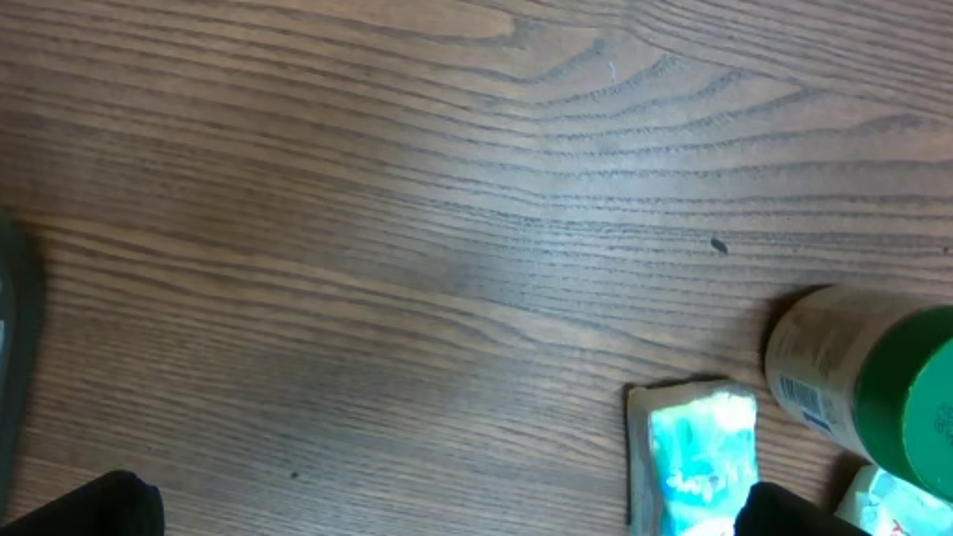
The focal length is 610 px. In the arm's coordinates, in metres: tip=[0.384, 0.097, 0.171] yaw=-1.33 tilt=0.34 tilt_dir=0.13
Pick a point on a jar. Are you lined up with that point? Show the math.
Jar: pixel (903, 371)
Going straight down, the gripper lands at: (426, 325)
Offset right in the image ≈ 0.158 m
Offset up in the image ≈ -0.002 m
Image right, in the arm's axes = (cos(yaw), sin(yaw)) = (cos(-1.33), sin(-1.33)) = (0.238, -0.971)
Image up, in the arm's axes = (-sin(yaw), cos(yaw)) = (0.971, 0.238)
Move = offset right × image right + offset up × image up = 0.158 × (0.238, -0.971) + (-0.002) × (0.971, 0.238) = (0.036, -0.154) m
Goal = tip + move = (0.384, 0.097) + (0.036, -0.154) = (0.420, -0.057) m
Length of the move = √(0.036² + (-0.154)²) = 0.158 m
Lined up (within 0.02 m)? 0.158 ≥ 0.02, so no
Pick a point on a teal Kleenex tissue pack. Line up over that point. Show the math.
Teal Kleenex tissue pack: pixel (693, 421)
Going straight down, the gripper lands at: (426, 325)
Offset right in the image ≈ 0.111 m
Offset up in the image ≈ -0.035 m
Image right, in the arm's axes = (cos(yaw), sin(yaw)) = (cos(-1.33), sin(-1.33)) = (0.238, -0.971)
Image up, in the arm's axes = (-sin(yaw), cos(yaw)) = (0.971, 0.238)
Move = offset right × image right + offset up × image up = 0.111 × (0.238, -0.971) + (-0.035) × (0.971, 0.238) = (-0.008, -0.116) m
Goal = tip + move = (0.384, 0.097) + (-0.008, -0.116) = (0.376, -0.019) m
Length of the move = √((-0.008)² + (-0.116)²) = 0.116 m
Lined up already (within 0.02 m)? 0.116 ≥ 0.02, so no
